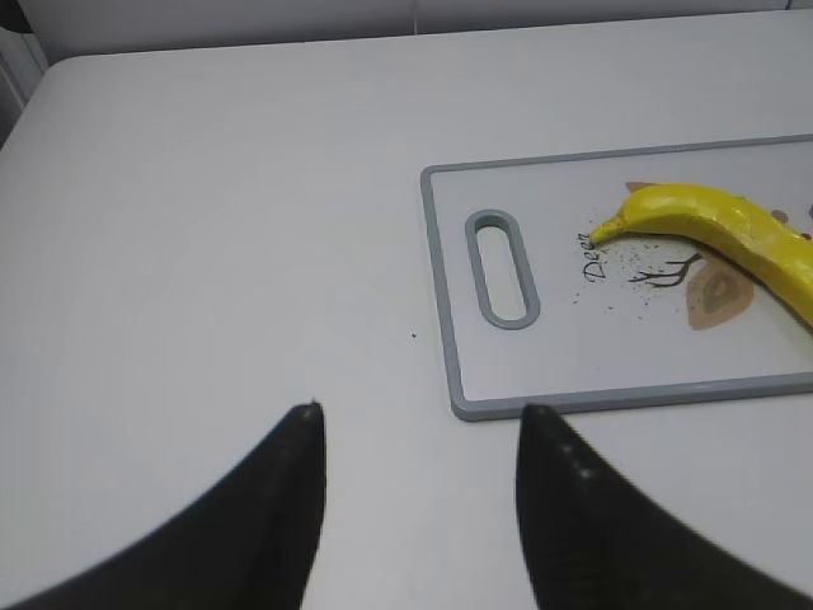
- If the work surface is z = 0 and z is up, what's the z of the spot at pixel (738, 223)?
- Approximately 3.5 cm
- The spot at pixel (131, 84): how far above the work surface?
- Approximately 0.0 cm
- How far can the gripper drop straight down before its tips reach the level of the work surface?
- Approximately 22.5 cm
